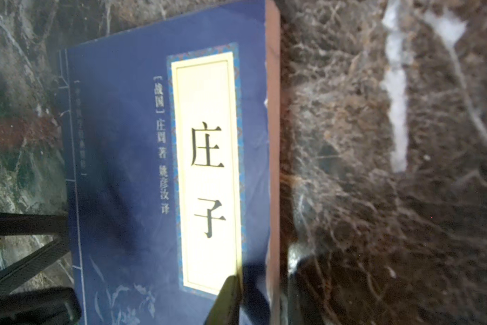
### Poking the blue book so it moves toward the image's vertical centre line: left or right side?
left

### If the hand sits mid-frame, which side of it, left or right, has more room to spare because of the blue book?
right

